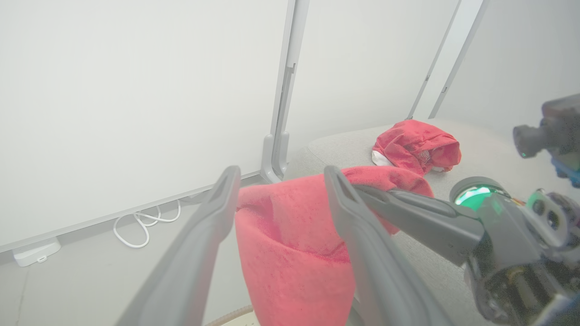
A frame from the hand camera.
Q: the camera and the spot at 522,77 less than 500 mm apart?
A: no
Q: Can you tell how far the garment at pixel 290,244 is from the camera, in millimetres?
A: 145 mm or so.
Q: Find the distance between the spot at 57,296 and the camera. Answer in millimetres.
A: Its depth is about 476 mm.
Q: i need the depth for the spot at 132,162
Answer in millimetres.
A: I'd say 583 mm.
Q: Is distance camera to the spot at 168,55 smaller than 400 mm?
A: no
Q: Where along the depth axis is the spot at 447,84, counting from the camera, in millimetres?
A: Roughly 1303 mm.
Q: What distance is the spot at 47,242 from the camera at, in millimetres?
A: Roughly 547 mm from the viewpoint.
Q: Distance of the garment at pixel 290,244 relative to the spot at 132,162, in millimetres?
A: Approximately 611 mm.
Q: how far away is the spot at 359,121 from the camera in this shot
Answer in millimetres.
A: Maybe 1162 mm.
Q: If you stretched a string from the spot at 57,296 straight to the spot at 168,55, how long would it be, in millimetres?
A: It's about 629 mm.
